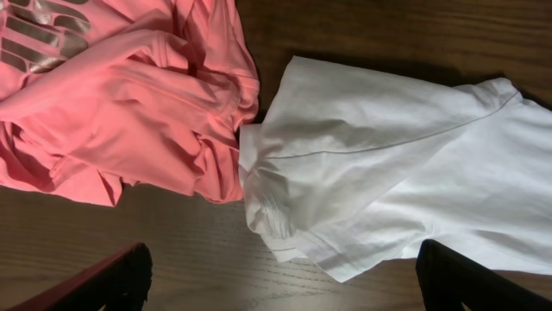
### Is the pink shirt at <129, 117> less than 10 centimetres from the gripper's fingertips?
No

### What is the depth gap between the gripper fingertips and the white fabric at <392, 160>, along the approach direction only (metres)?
0.129 metres or so.

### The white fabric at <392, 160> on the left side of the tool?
No

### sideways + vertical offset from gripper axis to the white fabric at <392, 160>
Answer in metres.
It's 0.092 metres to the right and 0.029 metres down in the gripper's frame.

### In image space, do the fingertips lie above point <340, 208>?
No.

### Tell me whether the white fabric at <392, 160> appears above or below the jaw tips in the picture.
In the picture, the white fabric at <392, 160> is above the jaw tips.

